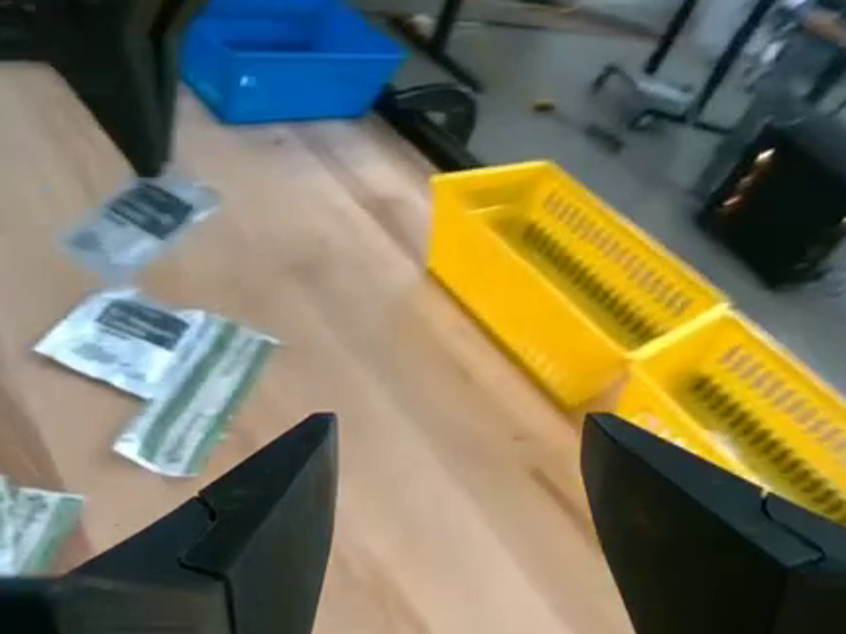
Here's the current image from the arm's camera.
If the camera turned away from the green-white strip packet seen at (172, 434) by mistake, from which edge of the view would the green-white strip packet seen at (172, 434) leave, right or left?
left
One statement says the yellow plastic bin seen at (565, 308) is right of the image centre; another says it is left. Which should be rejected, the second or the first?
the second
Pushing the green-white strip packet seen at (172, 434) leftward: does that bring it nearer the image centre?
no
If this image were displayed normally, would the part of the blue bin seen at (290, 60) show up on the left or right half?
left
